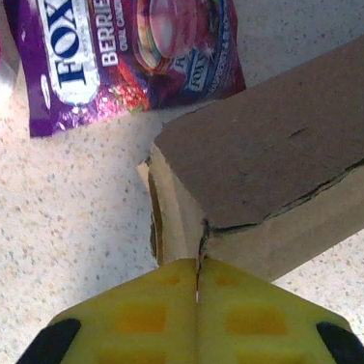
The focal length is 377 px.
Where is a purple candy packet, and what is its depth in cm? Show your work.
Location: (129, 14)
Opposite edges: (14, 37), (236, 19)
Apparent span = √((236 - 14)² + (37 - 19)²) = 223 px
True span ≈ 15.7 cm
Depth = focal length · true span / apparent span = 377 · 15.7 / 223 = 26.5 cm
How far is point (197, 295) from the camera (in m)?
0.07
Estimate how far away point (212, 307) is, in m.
0.07
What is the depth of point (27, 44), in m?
0.26
